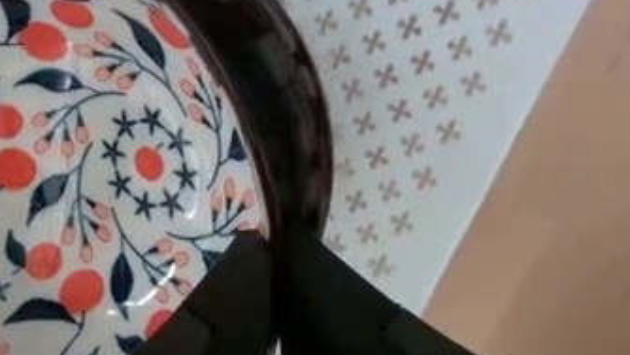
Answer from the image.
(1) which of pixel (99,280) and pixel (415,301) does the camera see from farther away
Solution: Pixel (415,301).
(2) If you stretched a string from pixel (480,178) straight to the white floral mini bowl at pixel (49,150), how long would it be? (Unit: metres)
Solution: 0.129 m.
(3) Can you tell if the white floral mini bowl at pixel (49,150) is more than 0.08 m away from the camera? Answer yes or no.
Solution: Yes.
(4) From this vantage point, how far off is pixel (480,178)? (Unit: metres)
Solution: 0.199 m.
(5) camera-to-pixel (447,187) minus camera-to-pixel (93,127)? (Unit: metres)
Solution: 0.040 m.
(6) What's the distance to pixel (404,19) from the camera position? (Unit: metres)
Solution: 0.190 m.
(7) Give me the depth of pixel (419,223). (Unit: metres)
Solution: 0.203 m.
